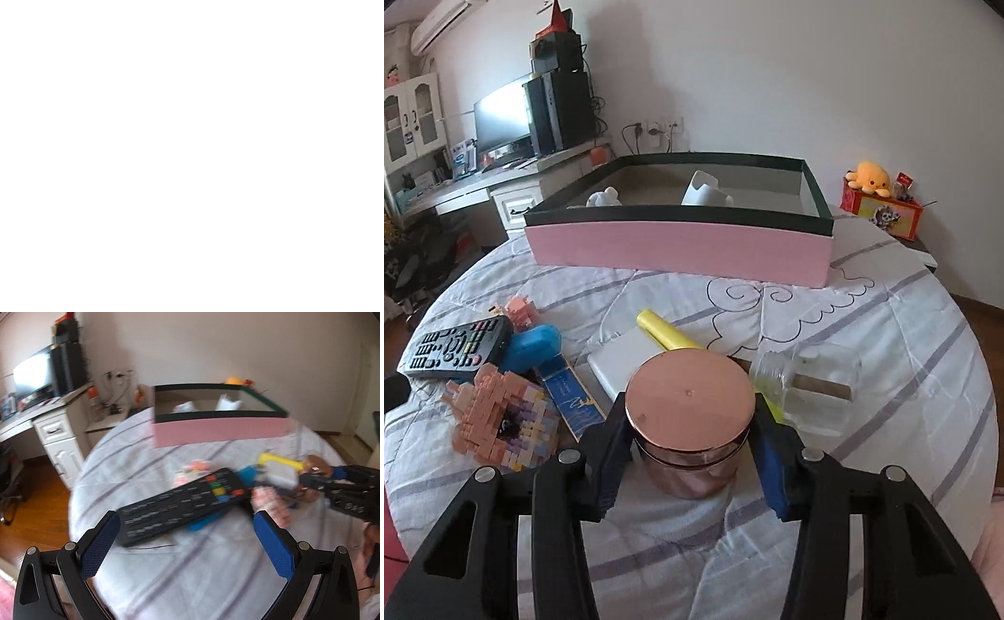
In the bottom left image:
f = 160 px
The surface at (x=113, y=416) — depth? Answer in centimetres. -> 105.8 centimetres
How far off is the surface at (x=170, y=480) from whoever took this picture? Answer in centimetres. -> 20.7 centimetres
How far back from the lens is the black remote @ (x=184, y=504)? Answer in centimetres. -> 15.3 centimetres
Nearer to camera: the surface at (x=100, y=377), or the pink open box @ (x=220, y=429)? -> the pink open box @ (x=220, y=429)
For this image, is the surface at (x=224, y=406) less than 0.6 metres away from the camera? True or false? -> true
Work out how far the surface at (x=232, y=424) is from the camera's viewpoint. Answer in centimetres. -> 27.1 centimetres
